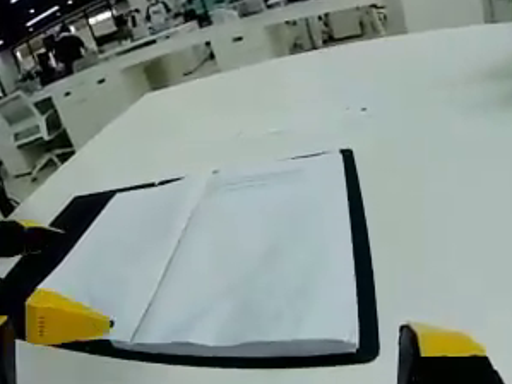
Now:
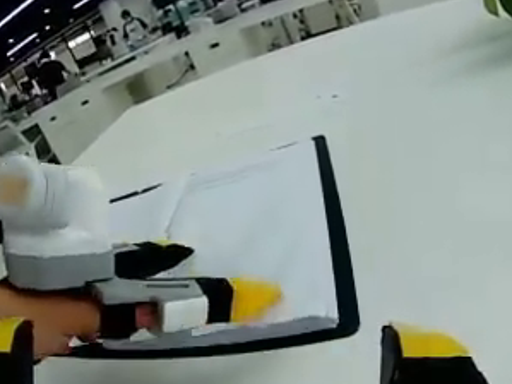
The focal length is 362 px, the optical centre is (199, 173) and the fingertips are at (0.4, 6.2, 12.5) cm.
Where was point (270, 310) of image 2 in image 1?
[290, 326]
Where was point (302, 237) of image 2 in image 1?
[326, 253]
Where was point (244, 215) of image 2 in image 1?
[267, 223]
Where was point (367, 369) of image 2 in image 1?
out of view
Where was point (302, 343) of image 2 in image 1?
[320, 365]
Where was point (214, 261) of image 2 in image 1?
[235, 268]
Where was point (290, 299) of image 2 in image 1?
[311, 317]
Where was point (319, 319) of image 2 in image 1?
[339, 342]
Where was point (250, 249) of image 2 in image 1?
[273, 260]
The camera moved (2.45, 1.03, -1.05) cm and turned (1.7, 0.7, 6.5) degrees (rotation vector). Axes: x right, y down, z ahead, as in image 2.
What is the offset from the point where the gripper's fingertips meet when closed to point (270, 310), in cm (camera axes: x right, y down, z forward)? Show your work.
Same point in image 1: (290, 326)
Lens distortion: too large to triangulate
Depth ~ 25.2 cm
Right of the camera ~ 5.3 cm
Down from the camera ~ 10.2 cm
From the fingertips = (right, down, depth) - fingertips = (5.3, 10.2, 25.2) - (0.4, 6.2, 12.5) = (4.9, 4.0, 12.7) cm
Is that point where the fingertips would close? no
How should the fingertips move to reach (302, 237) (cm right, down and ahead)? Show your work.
Same point in image 1: (326, 253)
Lens distortion: too large to triangulate
Depth ~ 31.1 cm
Right of the camera ~ 9.2 cm
Down from the camera ~ 5.7 cm
From the fingertips = (right, down, depth) - fingertips = (9.2, 5.7, 31.1) - (0.4, 6.2, 12.5) = (8.8, -0.5, 18.6) cm
Is that point where the fingertips would close? no
